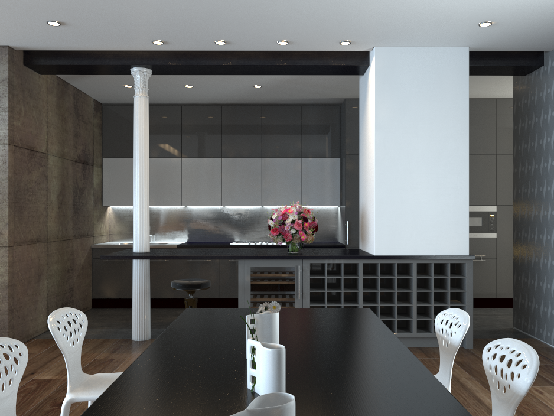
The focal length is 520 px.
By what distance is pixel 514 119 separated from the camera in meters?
6.13

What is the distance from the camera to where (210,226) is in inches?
324

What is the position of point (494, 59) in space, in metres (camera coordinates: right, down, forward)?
(2.26, -1.54, 5.46)

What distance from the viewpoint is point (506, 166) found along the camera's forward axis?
7418 millimetres

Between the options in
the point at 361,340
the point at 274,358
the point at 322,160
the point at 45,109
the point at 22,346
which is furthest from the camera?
the point at 322,160

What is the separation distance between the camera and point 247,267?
5.21 metres

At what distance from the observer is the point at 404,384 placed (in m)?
1.88

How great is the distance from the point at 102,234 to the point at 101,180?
2.67 ft

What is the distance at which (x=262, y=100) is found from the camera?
762 centimetres

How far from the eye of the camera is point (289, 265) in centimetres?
520

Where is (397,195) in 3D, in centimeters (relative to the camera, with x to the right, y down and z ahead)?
(119, -12, 516)

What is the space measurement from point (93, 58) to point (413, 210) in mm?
3625

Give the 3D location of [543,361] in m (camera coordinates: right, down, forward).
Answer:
(2.42, 1.40, 4.73)

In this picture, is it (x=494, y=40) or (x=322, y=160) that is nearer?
(x=494, y=40)

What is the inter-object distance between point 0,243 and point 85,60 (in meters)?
2.04

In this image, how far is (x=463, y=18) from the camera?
14.5 ft

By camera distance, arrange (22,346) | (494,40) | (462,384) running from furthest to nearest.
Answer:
1. (494,40)
2. (462,384)
3. (22,346)

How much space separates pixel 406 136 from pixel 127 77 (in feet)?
11.2

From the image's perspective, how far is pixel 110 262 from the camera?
7.43m

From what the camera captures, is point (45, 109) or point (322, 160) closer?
point (45, 109)

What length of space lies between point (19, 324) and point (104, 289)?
207 cm

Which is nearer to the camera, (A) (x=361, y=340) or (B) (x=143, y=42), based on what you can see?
(A) (x=361, y=340)

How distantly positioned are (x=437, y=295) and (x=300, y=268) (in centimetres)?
153
